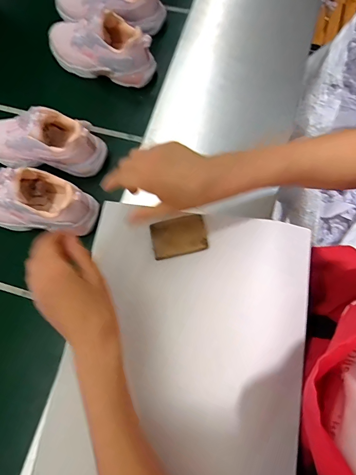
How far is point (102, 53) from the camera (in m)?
0.564
